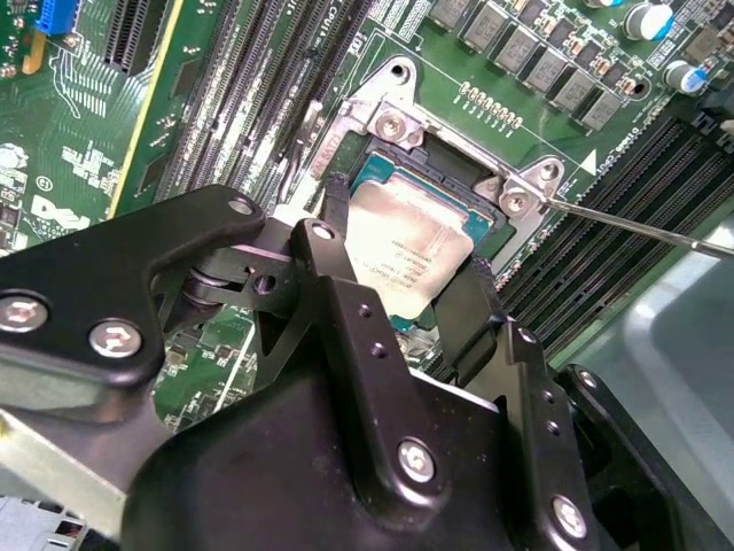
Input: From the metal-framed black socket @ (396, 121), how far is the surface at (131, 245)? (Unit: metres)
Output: Around 0.080 metres, point to point.
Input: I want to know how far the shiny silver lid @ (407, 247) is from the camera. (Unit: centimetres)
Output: Its depth is about 14.5 centimetres.
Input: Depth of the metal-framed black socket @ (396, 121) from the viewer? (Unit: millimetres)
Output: Looks like 129 millimetres.
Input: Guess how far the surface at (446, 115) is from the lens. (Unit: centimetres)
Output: Around 13.4 centimetres.
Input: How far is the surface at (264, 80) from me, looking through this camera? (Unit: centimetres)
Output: Close to 12.9 centimetres.
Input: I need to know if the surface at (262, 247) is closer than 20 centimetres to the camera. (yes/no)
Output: Yes
